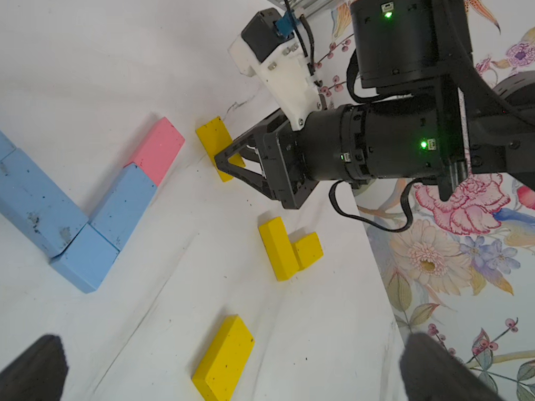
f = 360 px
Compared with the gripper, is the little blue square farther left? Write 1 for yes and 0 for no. 1
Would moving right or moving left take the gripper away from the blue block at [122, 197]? right
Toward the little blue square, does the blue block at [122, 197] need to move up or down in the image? down
